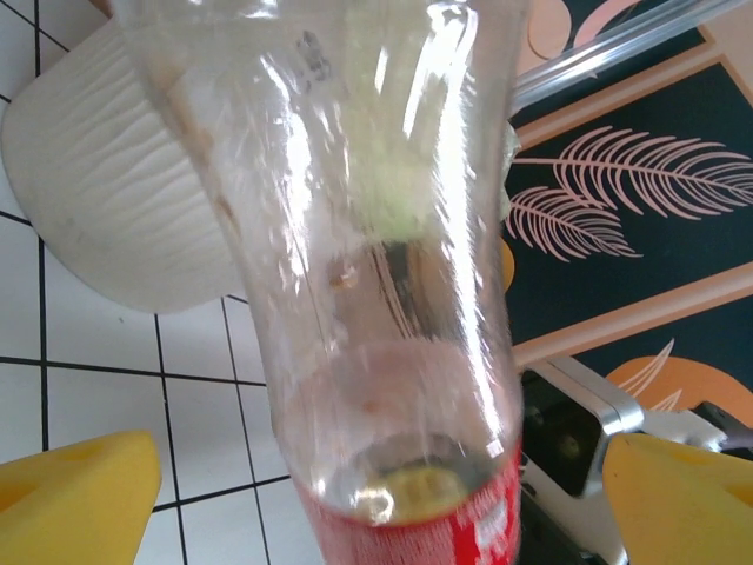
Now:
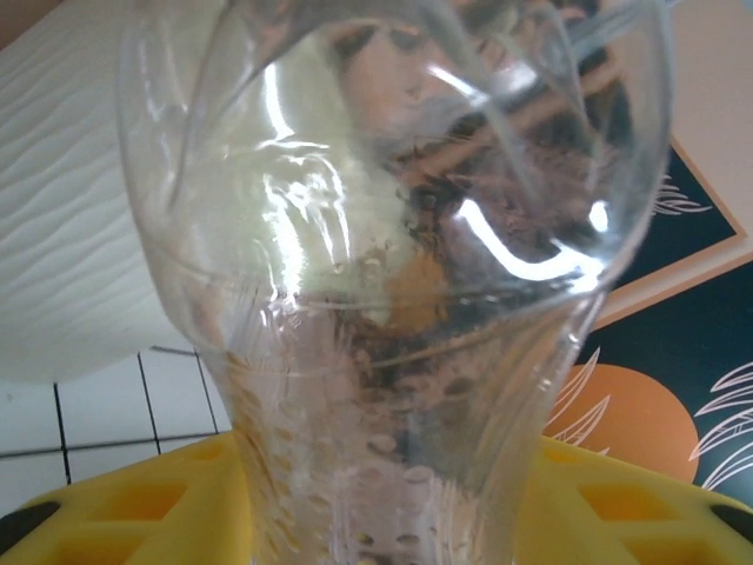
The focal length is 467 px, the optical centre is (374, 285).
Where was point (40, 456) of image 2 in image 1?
[143, 376]
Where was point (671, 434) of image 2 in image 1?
hidden
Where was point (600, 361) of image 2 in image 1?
[672, 354]
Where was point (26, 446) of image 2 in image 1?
[133, 364]
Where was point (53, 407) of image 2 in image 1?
[153, 334]
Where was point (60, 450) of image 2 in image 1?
[159, 375]
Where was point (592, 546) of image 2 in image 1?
on the gripper
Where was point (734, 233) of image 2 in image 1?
out of view
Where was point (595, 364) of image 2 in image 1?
[668, 356]
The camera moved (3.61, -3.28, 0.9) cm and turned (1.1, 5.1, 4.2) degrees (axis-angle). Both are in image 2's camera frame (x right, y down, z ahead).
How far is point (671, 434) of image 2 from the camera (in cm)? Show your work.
Same point in image 1: hidden, so can't triangulate
Depth by eye ≈ 63.9 cm
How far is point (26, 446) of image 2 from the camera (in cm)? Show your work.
Same point in image 1: (133, 364)
Lens distortion: small
Corrected for the turn = (133, 364) rotated by (-1.1, -5.1, -4.2) degrees = (84, 398)
Parallax in x = 84 − 26 = 58 px
Pixels from centre = 84 − 374 = -290 px
Depth = (focal length × move right − pixels from centre × move ahead) / parallax = (467 × 3.61 − (-290) × 0.9) / 58 = (1685.87 − (-261)) / 58 = 1946.87 / 58 = 33.6 cm
